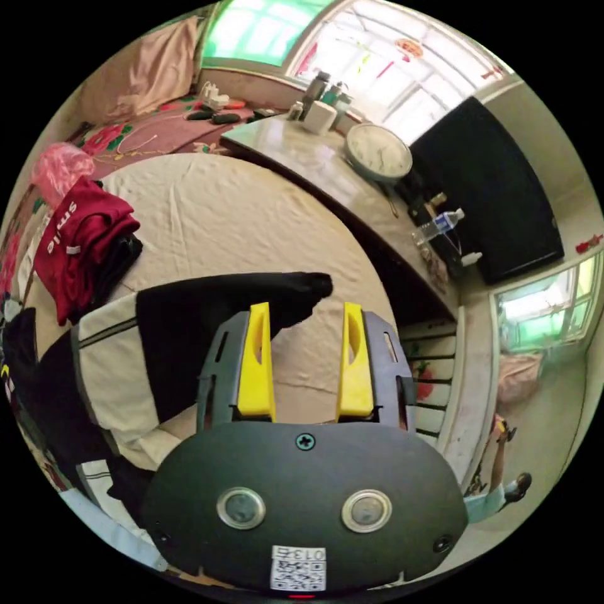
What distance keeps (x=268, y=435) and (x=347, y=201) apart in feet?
1.873

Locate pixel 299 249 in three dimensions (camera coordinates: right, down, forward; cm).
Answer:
(-1.0, -13.0, 39.0)

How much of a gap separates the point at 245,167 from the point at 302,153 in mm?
205

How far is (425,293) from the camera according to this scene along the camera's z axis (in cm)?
58.7

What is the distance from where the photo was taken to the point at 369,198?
1.698 ft

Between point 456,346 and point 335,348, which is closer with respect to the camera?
point 335,348

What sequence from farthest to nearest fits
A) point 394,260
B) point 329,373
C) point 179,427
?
point 394,260, point 329,373, point 179,427

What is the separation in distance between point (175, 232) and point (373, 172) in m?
0.665

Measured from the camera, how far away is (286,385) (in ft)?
1.044

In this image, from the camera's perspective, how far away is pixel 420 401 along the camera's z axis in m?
0.617

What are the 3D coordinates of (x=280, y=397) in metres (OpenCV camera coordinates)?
(-0.044, 0.172, 0.309)

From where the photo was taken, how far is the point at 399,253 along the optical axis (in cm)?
51.3

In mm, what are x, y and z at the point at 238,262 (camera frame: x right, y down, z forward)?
(-128, -88, 329)

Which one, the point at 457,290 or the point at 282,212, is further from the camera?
the point at 457,290

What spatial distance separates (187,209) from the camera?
0.302m

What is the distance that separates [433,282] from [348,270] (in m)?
0.413

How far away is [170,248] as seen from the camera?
0.277 m

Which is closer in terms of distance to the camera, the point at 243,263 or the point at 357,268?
the point at 243,263

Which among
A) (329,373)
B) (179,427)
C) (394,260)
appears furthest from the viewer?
(394,260)

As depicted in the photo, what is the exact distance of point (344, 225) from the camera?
1.535 feet

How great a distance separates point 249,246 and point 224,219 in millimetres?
88

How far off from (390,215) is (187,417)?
80.0cm

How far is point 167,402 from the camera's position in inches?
8.47
